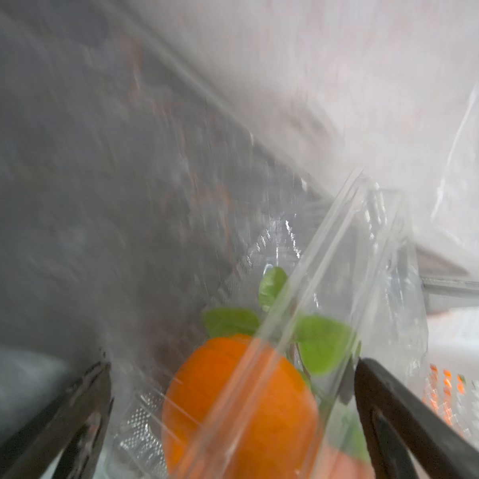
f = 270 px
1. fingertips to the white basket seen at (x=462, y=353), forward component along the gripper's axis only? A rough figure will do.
16 cm
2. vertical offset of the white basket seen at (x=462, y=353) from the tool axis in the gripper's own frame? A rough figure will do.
18 cm down
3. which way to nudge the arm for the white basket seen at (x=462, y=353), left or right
right
